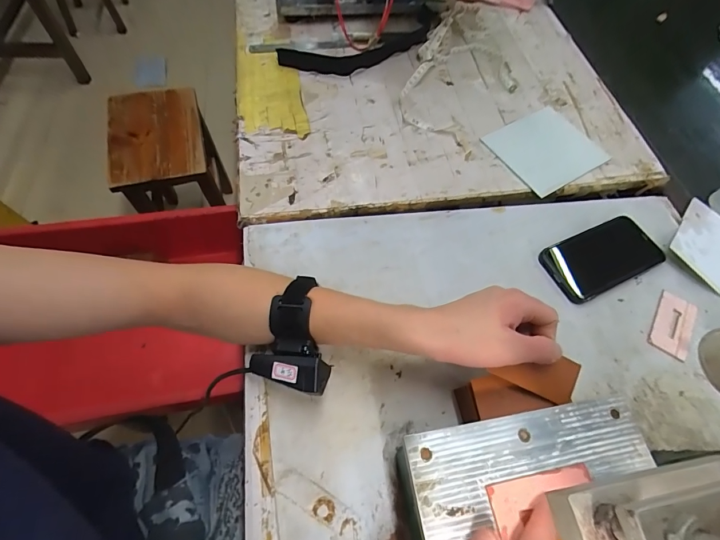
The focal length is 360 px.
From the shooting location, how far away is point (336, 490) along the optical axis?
31.6cm

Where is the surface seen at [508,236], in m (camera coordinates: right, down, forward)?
(0.184, -0.041, 0.447)

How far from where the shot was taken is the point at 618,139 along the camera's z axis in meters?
0.540

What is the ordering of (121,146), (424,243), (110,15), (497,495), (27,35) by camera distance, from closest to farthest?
(497,495) → (424,243) → (121,146) → (27,35) → (110,15)

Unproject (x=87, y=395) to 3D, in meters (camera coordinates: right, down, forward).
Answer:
(-0.496, 0.229, 0.658)

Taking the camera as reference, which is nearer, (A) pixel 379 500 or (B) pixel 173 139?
(A) pixel 379 500

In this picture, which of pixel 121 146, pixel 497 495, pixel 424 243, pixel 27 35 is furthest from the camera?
pixel 27 35

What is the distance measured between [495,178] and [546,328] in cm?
25.7

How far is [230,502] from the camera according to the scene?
0.407 meters

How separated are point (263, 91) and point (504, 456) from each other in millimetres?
558

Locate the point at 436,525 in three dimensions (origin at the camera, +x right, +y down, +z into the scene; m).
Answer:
(0.053, 0.176, 0.248)

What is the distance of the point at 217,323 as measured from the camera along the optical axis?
1.069ft

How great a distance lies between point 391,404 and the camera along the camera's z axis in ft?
1.159

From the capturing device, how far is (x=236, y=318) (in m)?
0.320

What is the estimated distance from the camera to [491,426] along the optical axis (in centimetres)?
28.0

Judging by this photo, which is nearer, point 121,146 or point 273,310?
point 273,310

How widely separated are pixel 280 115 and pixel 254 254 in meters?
0.231

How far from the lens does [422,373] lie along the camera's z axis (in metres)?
0.369

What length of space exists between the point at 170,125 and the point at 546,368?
1.018m

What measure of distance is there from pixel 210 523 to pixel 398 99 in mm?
601

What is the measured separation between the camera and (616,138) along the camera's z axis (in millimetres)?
542

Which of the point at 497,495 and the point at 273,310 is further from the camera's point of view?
the point at 273,310

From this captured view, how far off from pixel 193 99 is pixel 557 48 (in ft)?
2.715
